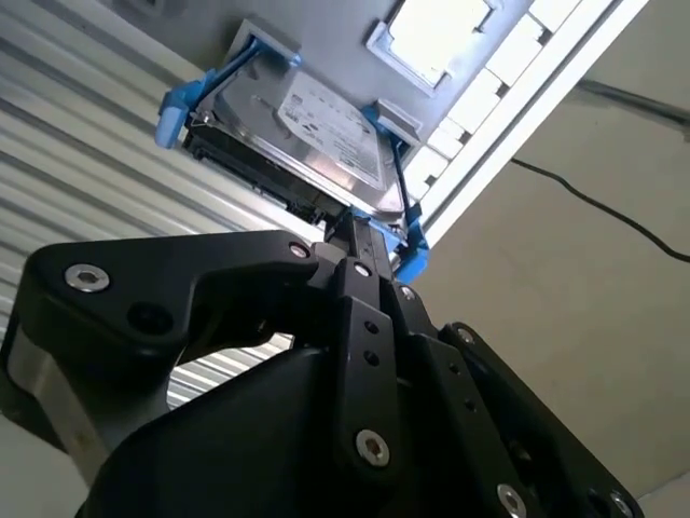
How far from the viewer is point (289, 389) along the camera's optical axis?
79 mm

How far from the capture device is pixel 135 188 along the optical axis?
0.336 m

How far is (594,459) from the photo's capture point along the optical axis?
0.090m

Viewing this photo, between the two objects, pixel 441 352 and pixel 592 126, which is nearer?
pixel 441 352

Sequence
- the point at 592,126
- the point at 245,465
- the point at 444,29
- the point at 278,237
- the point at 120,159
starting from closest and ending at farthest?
the point at 245,465
the point at 278,237
the point at 444,29
the point at 120,159
the point at 592,126

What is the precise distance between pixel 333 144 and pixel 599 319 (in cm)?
155.3

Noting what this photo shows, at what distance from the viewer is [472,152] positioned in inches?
12.61

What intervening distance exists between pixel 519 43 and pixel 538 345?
144.1cm

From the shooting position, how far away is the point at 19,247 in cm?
36.6

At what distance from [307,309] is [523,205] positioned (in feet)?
4.006

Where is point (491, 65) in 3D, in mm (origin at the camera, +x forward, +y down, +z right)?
(284, -128, 99)

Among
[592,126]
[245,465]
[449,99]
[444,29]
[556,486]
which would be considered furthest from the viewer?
[592,126]

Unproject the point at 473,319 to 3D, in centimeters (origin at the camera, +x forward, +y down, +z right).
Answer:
(144.3, 21.4, 44.2)

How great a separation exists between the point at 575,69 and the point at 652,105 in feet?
0.905

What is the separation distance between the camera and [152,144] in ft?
1.041

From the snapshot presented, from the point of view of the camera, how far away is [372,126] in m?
0.266

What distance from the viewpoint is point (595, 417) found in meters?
1.761

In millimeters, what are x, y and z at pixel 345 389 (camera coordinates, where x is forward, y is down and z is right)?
(73, 23, 0)

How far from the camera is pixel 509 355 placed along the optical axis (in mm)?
1542

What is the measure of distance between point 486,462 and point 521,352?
5.299 ft

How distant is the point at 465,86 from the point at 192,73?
0.186 m

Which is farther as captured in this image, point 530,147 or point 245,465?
point 530,147

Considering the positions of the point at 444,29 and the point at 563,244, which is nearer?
the point at 444,29
